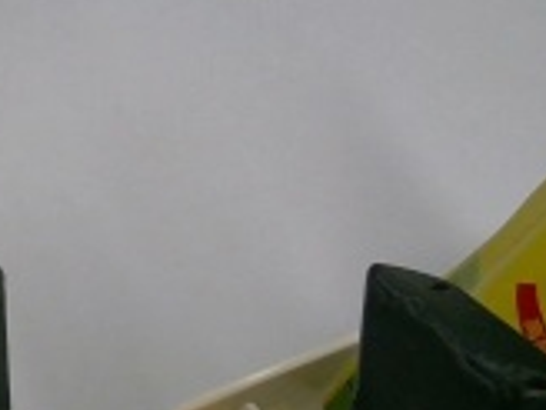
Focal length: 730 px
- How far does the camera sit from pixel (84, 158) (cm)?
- 29.3 centimeters
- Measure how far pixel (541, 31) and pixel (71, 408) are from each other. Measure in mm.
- 310 millimeters
